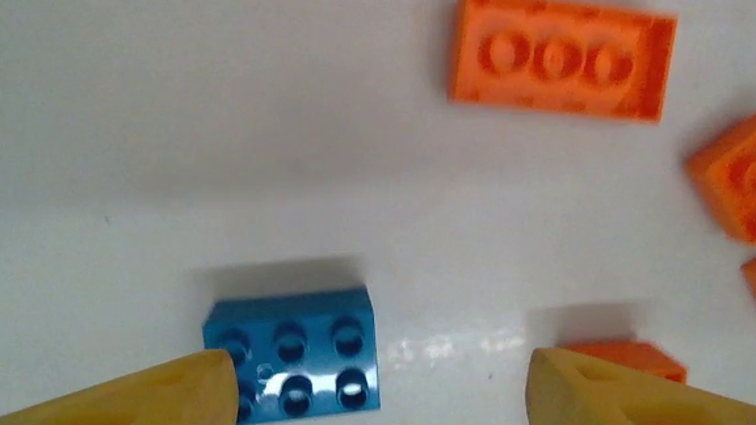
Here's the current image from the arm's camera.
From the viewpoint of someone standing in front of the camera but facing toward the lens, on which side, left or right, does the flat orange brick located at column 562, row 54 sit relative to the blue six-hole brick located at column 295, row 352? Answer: left
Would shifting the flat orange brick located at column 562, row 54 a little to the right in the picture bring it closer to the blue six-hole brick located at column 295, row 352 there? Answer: no
